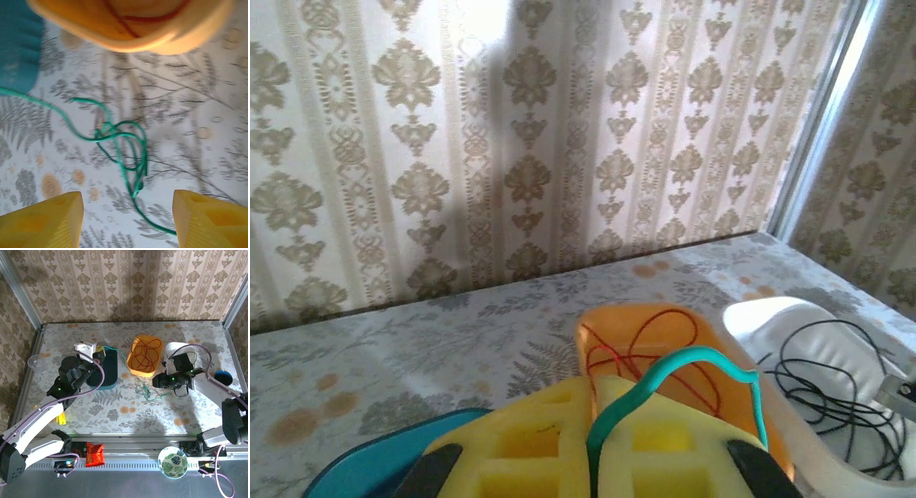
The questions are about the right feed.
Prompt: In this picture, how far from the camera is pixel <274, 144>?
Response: Depth: 41.3cm.

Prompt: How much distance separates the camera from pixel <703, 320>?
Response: 48.2cm.

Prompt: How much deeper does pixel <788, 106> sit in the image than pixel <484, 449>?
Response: Something like 66.5cm.

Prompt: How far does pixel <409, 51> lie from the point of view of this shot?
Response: Pixel <409, 51> sits about 42.6cm away.

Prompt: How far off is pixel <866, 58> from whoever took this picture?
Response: About 68.2cm from the camera.

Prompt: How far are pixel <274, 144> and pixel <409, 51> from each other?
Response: I get 16.9cm.

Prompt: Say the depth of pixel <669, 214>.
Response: Roughly 72.7cm.

